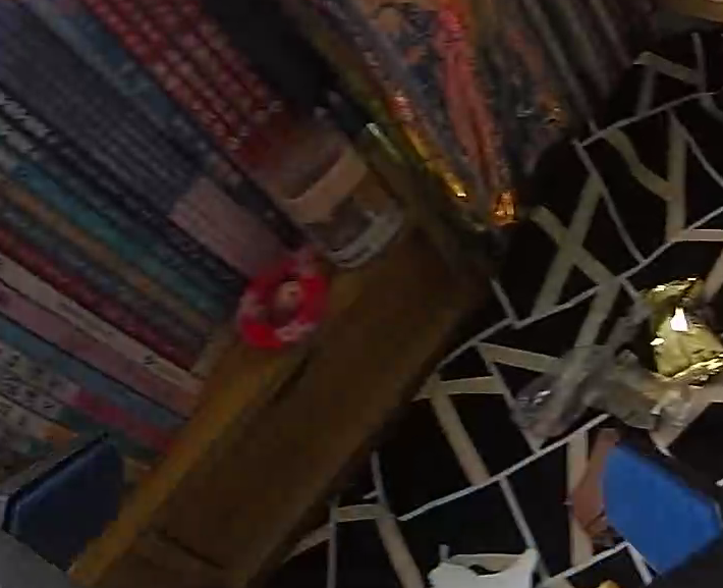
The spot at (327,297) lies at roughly 0.41 m from the camera.
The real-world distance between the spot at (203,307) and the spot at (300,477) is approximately 0.11 m.
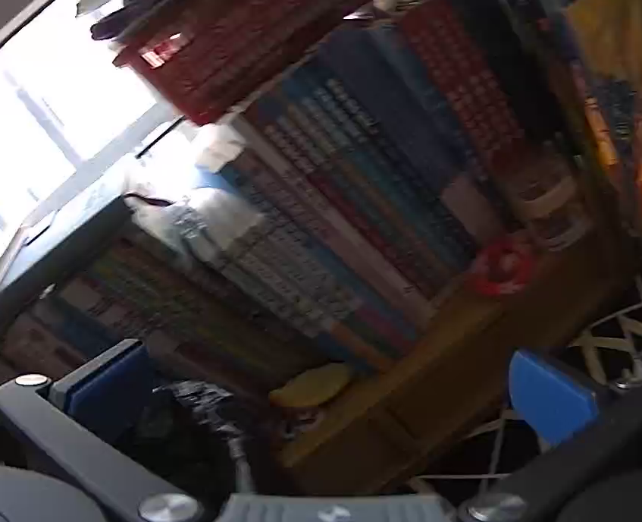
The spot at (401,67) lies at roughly 0.39 m from the camera.
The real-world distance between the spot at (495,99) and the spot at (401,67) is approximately 0.08 m.
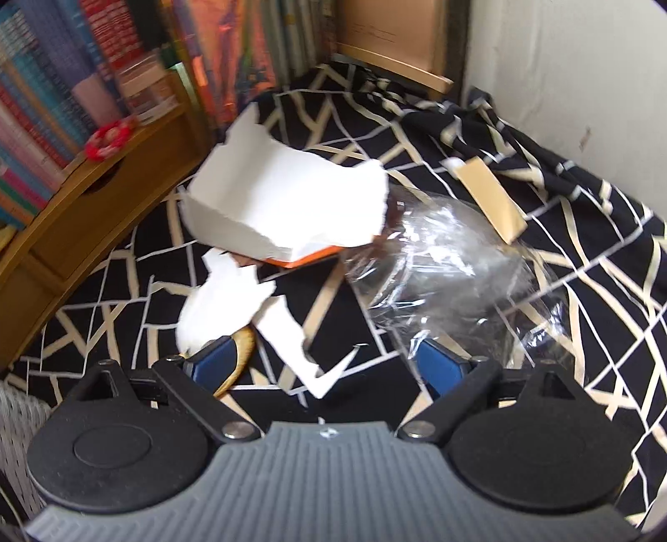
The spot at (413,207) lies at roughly 0.18 m from the camera.
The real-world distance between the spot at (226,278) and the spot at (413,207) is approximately 0.14 m.
